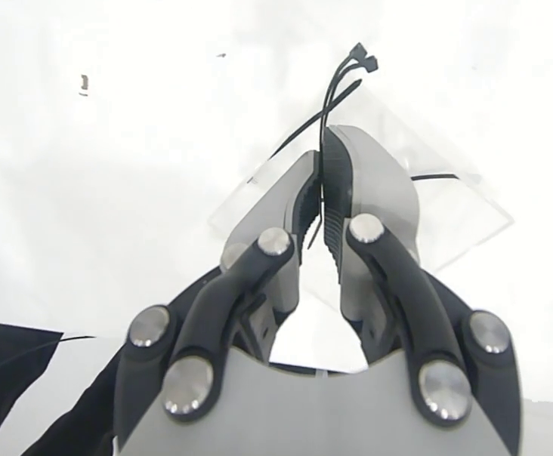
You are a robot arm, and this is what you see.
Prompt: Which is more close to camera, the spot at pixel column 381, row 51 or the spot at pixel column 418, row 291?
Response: The spot at pixel column 418, row 291.

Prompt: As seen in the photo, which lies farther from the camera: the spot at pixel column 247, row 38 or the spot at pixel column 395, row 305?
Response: The spot at pixel column 247, row 38.

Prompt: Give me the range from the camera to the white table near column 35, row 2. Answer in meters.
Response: 0.153 m.

